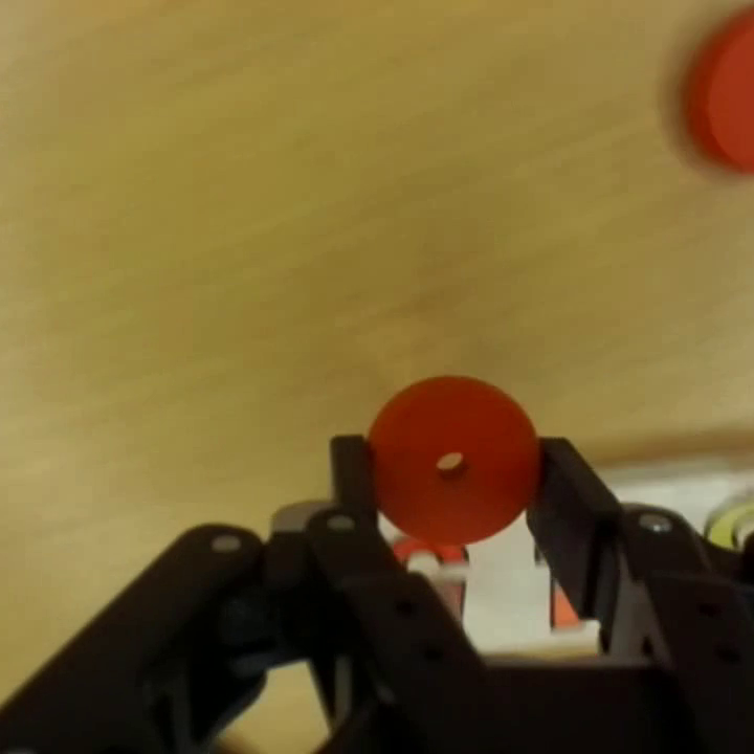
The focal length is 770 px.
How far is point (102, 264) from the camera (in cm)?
18.9
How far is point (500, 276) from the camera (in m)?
0.192
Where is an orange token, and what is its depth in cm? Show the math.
Position in the image: (451, 413)
Endpoints: (423, 380), (485, 540)
Apparent size = sqrt((485 - 423)^2 + (540 - 380)^2) = 172 px
Physical size: about 3.7 cm
Depth = focal length * physical size / apparent size = 770 * 3.7 / 172 = 16.6 cm
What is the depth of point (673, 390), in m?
0.205
